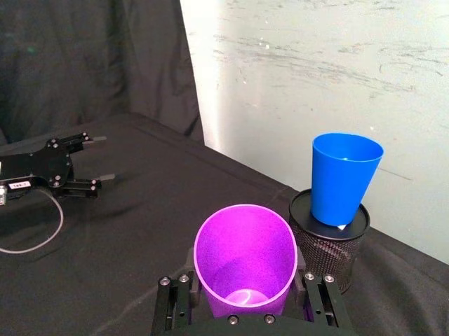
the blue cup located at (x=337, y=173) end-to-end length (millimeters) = 92
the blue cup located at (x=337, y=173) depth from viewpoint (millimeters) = 246
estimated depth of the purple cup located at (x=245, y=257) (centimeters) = 18
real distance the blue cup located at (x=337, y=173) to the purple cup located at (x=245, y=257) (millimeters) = 124
